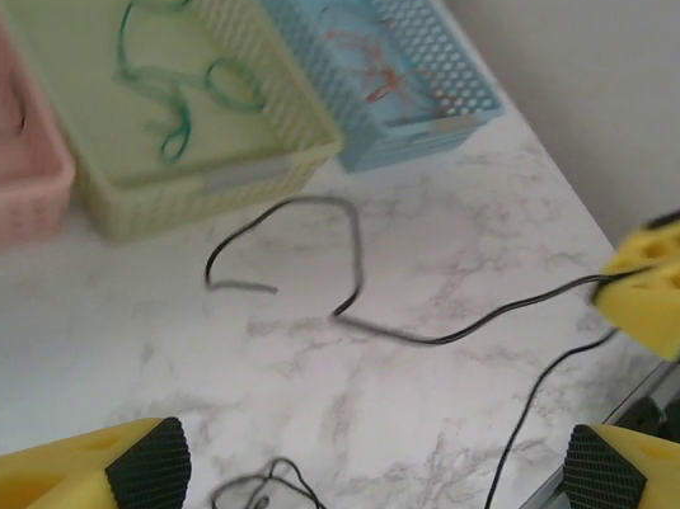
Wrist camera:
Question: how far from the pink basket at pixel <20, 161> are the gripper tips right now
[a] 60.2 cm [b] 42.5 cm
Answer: b

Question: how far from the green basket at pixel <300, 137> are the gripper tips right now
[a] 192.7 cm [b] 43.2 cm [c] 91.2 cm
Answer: b

